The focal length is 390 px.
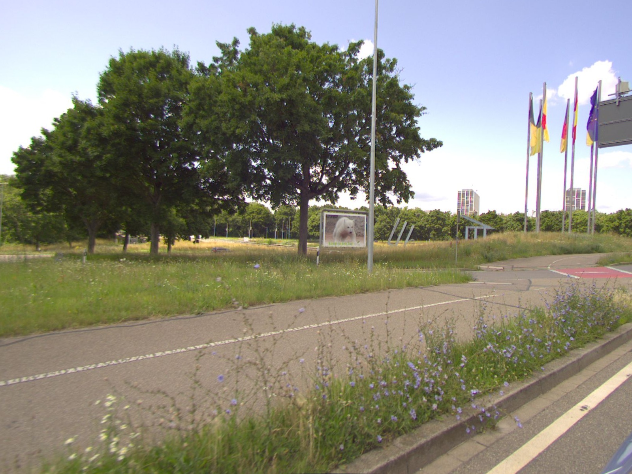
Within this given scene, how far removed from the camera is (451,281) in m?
10.5

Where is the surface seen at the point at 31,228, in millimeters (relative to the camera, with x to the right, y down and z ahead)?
(-46700, -1453, 66987)

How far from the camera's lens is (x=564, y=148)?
2053 inches

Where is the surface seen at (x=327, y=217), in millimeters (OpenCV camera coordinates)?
(1776, -2766, 59126)

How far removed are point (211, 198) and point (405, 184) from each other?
15.3m

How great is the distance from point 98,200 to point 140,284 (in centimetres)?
3040

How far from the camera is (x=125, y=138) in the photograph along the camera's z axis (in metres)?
23.8

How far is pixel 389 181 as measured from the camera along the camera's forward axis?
2182 cm

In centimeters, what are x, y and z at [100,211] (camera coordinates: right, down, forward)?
(-1845, -214, 3467)

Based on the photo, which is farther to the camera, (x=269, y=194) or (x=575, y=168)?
(x=575, y=168)

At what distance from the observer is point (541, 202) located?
4870 centimetres

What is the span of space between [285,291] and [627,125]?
12.5 metres

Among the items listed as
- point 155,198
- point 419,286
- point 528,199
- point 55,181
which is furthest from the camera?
point 528,199

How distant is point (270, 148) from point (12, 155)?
75.7 feet

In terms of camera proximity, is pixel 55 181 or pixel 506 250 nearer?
pixel 506 250

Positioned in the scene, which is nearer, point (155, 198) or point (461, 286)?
point (461, 286)

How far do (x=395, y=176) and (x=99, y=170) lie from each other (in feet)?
56.1

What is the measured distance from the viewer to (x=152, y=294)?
6921 millimetres

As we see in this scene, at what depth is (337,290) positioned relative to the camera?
7.78 metres

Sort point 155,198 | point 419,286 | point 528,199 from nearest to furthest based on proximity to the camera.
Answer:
point 419,286 → point 155,198 → point 528,199

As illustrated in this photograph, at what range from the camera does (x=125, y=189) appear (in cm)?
2738

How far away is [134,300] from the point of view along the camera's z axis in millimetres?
6401

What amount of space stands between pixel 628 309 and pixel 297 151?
577 inches
